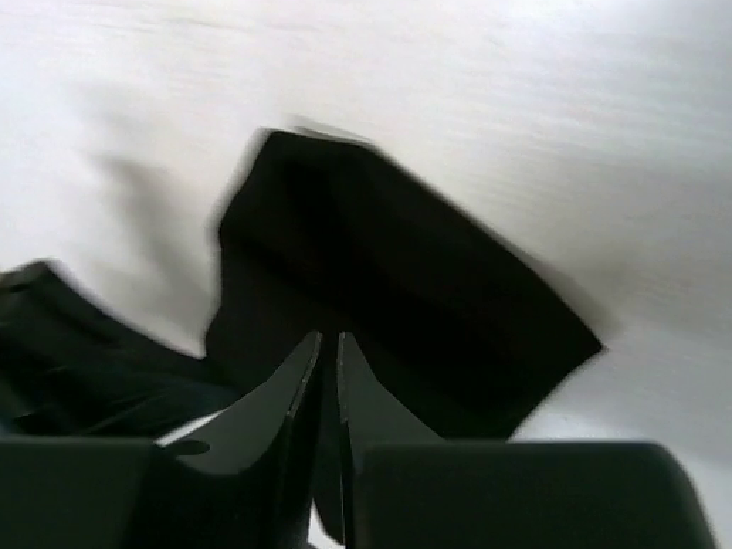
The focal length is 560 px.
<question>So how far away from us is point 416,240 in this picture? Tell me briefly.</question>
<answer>That's 22.9 cm.</answer>
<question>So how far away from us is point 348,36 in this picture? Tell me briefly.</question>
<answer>That's 20.7 cm.</answer>
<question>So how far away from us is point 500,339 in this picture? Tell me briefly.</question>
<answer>That's 22.9 cm.</answer>
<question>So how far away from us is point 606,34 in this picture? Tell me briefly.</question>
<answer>That's 16.1 cm.</answer>
